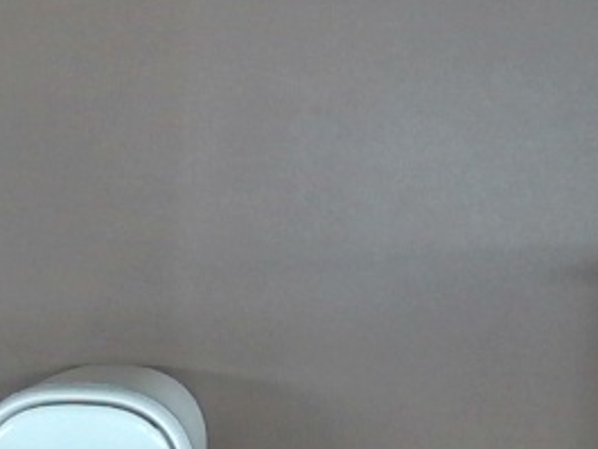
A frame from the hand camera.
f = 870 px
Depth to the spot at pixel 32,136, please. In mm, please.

621

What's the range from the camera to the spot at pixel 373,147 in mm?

623

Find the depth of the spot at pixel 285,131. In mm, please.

623

